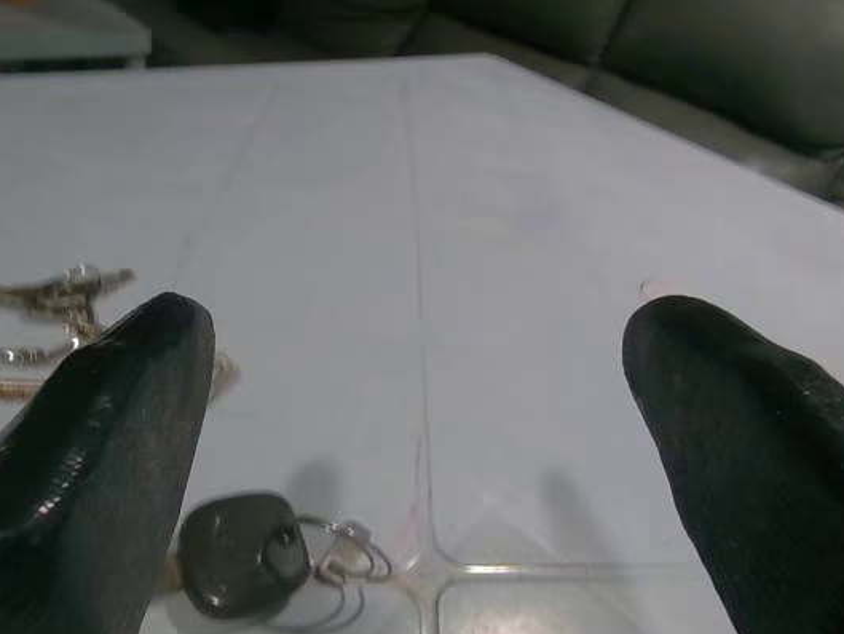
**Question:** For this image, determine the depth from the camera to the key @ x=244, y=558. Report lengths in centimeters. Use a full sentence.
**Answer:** From the lens, the key @ x=244, y=558 is about 17.4 centimetres away.

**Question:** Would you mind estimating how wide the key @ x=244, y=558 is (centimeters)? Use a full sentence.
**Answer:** The breadth of the key @ x=244, y=558 is about 3.4 centimetres.

